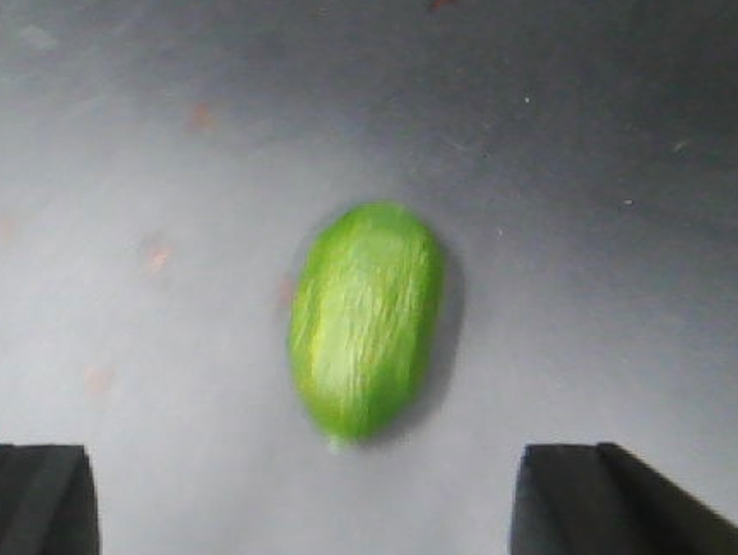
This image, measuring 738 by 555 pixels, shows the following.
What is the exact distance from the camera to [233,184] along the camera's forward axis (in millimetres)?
330

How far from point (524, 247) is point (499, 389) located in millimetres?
54

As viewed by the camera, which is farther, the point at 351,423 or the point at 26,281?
the point at 26,281

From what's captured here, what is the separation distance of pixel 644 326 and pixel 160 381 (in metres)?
0.181

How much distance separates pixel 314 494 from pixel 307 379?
0.161 ft

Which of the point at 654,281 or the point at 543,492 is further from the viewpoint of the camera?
the point at 654,281

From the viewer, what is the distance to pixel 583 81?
33.4cm

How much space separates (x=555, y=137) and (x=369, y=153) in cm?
7.1

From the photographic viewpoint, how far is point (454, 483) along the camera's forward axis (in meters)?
0.310

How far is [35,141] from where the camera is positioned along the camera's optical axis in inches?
13.14

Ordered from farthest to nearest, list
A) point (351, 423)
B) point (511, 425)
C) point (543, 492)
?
point (511, 425) > point (351, 423) > point (543, 492)

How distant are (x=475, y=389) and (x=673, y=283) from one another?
0.082 meters

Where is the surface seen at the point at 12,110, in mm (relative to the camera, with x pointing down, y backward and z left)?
(-68, -336, 145)

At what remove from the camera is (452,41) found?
0.338m

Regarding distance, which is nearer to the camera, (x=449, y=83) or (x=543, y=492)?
(x=543, y=492)

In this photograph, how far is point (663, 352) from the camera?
31.6 cm

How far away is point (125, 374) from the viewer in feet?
1.045

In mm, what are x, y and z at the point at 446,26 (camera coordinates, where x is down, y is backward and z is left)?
(-99, -339, -30)

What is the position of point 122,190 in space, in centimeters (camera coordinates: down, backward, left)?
(-3.5, -33.0, 9.8)

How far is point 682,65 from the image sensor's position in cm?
33.4

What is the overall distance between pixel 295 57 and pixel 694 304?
7.00 inches

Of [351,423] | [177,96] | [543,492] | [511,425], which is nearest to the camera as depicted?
[543,492]

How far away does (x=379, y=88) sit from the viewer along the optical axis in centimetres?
33.5
